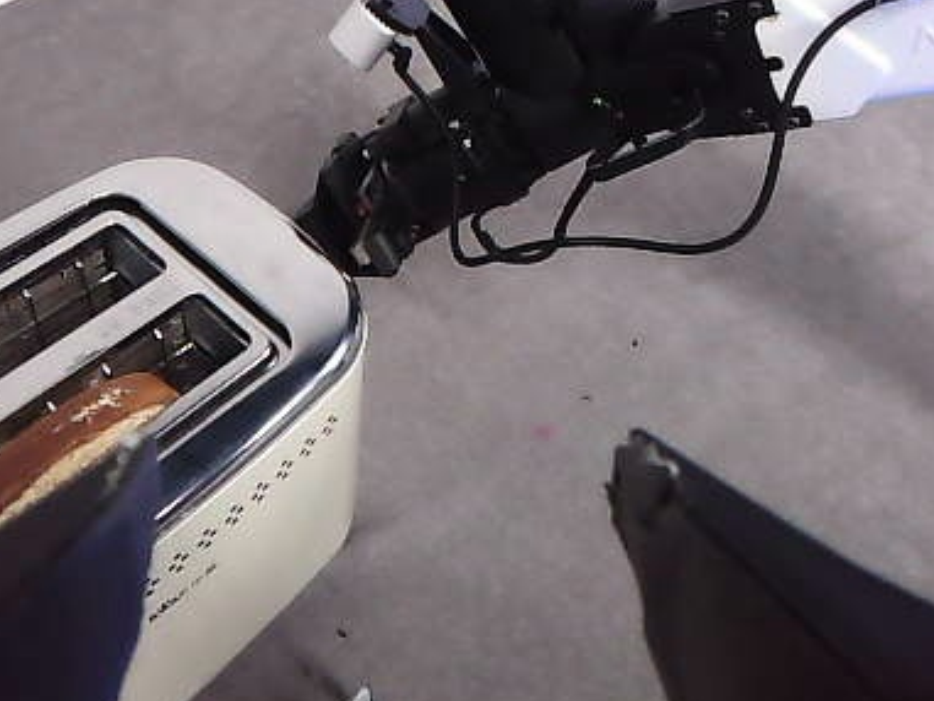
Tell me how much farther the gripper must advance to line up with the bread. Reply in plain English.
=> 230 mm forward.
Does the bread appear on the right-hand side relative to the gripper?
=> Nope.
